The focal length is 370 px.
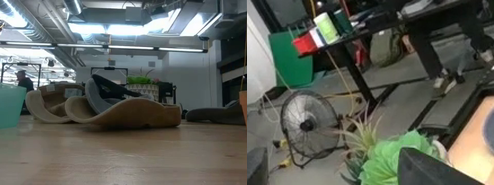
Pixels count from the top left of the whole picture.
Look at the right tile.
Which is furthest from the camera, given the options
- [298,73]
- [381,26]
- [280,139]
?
[298,73]

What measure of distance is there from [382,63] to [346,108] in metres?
0.789

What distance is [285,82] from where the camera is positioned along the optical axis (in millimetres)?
4808

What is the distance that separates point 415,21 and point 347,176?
85.74 inches

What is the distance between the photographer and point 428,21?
2.530 m

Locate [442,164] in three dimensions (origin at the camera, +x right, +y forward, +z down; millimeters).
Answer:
(17, 95, 18)

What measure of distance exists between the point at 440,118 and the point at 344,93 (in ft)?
5.201

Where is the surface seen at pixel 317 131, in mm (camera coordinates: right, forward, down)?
(-456, 3062, 330)

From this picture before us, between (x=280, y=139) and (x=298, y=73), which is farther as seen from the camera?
(x=298, y=73)

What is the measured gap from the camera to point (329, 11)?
3.055 metres

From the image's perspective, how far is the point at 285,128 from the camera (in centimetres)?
310.3

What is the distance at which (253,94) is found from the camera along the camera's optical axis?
4874mm

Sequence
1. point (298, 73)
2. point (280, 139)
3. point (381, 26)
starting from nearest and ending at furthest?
point (381, 26), point (280, 139), point (298, 73)

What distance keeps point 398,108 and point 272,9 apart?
2.506 m

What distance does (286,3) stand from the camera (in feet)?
15.276

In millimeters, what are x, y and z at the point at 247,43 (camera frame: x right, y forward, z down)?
(-1674, 4777, -671)

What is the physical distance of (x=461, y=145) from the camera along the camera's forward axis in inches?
28.36

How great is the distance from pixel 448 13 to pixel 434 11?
0.083 m

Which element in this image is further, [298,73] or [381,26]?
[298,73]

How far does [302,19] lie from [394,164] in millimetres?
4425

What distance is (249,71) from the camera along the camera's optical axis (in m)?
4.782

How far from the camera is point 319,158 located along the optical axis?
3136 mm
